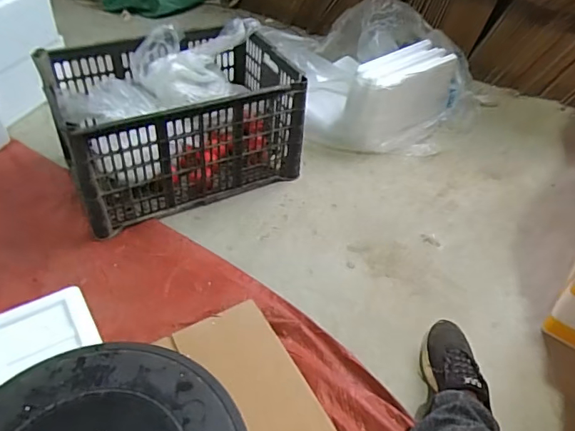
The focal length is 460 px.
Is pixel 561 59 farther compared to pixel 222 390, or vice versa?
pixel 561 59

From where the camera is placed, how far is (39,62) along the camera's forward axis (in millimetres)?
1110

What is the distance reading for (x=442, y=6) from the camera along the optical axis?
5.668ft

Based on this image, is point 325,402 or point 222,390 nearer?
point 222,390

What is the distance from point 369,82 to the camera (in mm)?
1305

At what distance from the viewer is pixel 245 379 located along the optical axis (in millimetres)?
661

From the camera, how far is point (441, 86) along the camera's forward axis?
4.925ft

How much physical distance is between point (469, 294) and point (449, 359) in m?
0.28

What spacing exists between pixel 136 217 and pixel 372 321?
632mm

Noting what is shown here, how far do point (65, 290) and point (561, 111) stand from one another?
168.3 centimetres

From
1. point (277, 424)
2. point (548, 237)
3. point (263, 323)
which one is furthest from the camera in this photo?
point (548, 237)

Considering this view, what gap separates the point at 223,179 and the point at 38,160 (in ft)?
1.76

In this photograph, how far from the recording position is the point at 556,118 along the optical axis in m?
1.61

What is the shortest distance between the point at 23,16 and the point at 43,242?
70.2 cm

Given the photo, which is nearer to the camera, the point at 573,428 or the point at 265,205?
the point at 573,428

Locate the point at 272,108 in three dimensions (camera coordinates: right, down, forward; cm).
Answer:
(-3.7, -27.2, 118.4)

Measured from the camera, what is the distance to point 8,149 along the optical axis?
1323mm

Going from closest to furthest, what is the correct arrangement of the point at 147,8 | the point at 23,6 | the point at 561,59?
1. the point at 23,6
2. the point at 561,59
3. the point at 147,8

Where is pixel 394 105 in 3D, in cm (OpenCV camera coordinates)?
(32.5, -33.3, 141.5)

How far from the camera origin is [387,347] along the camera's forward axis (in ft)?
3.09

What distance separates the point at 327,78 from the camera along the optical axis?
1.35 meters

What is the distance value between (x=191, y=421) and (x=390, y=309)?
0.54 metres

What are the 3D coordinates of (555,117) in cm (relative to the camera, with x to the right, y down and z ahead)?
(93.3, -34.2, 161.8)
